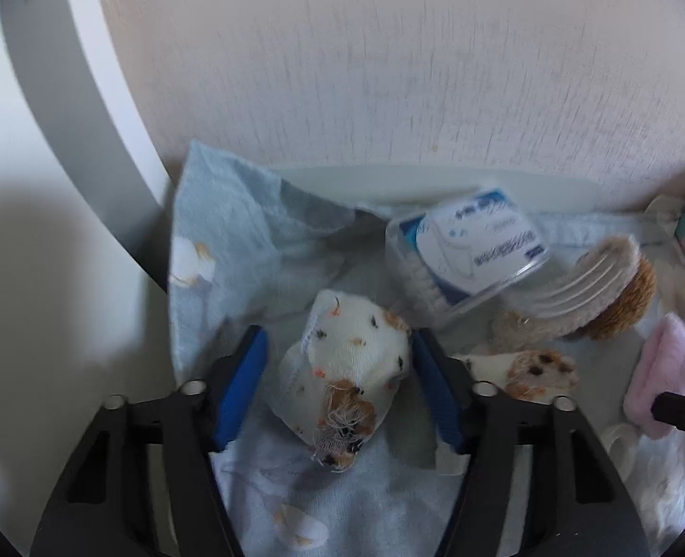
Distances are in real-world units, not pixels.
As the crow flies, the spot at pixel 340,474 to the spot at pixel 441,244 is 12.4 centimetres.
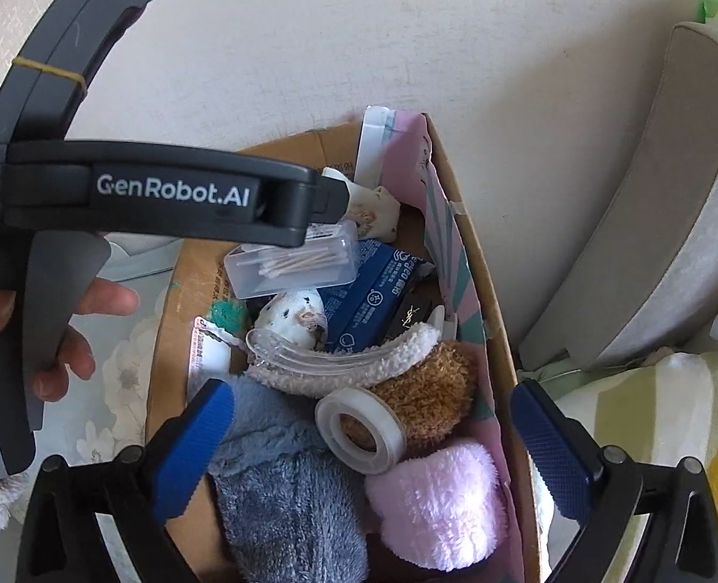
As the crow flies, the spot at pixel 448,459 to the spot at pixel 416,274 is 14.8 centimetres.
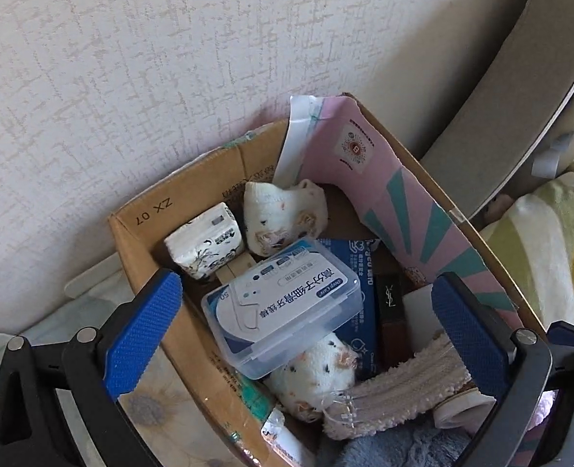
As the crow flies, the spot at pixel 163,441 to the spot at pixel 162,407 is 2.8 centimetres.
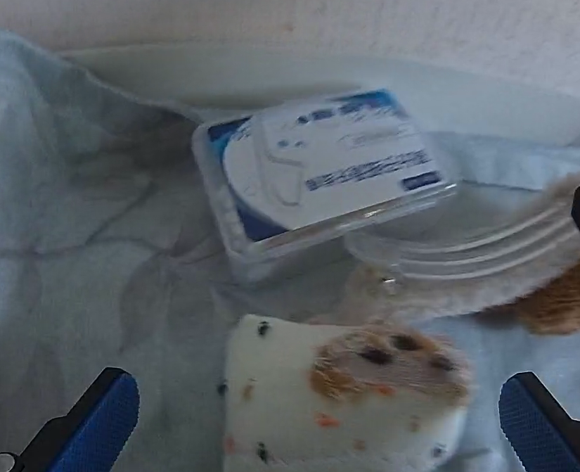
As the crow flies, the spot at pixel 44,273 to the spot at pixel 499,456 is 19.2 centimetres.
